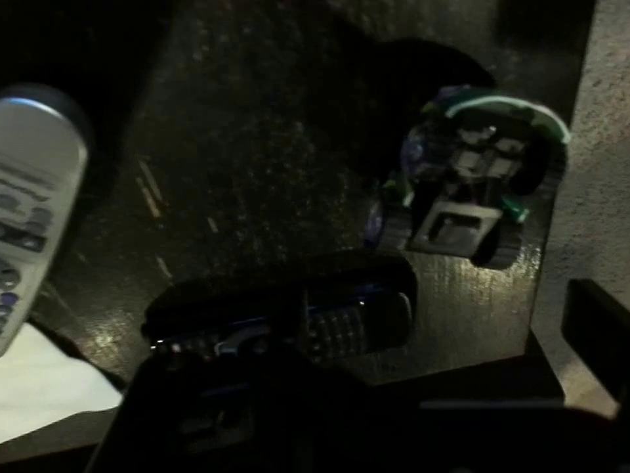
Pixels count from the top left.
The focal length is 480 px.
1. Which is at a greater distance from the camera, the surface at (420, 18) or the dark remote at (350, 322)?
dark remote at (350, 322)
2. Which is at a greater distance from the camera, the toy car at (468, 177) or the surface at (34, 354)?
surface at (34, 354)
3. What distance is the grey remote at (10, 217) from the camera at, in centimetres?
19.3
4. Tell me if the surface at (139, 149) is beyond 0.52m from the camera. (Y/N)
N
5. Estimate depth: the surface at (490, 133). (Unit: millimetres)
176
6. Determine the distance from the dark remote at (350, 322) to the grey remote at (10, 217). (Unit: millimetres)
164
